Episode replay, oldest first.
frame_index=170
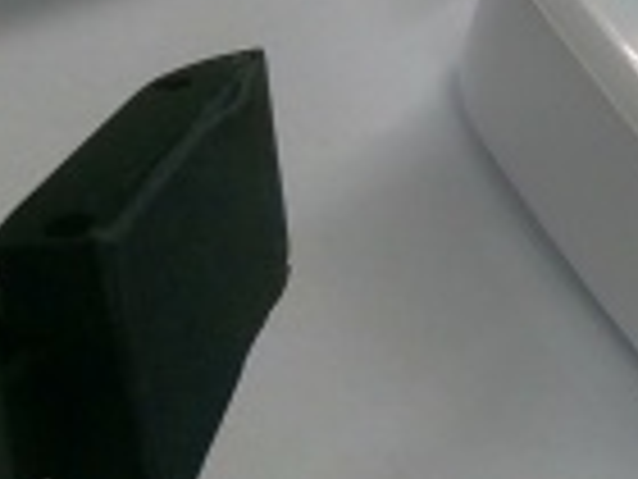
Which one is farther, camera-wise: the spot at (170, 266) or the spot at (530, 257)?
The spot at (530, 257) is deeper.
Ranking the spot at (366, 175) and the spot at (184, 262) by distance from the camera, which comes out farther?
The spot at (366, 175) sits farther back.
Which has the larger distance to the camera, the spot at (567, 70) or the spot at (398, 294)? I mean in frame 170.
It would be the spot at (398, 294).
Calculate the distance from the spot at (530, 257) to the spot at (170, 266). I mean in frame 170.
That's roughly 4.9 in.
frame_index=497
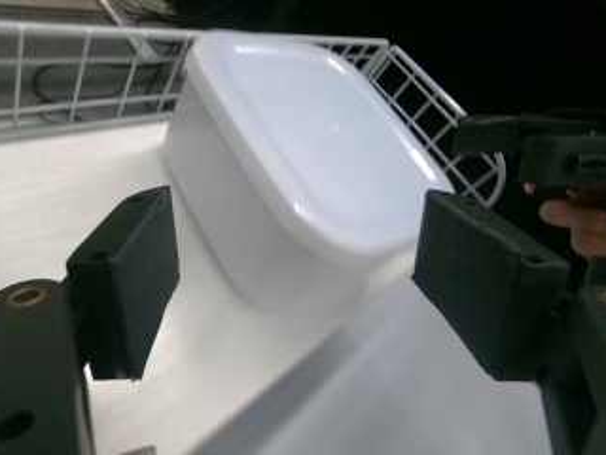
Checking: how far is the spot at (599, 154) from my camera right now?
Roughly 9.0 in from the viewpoint.
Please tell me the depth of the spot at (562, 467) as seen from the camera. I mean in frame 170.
Approximately 7.1 in.
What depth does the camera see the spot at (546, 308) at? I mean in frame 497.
It's roughly 3.1 in from the lens.
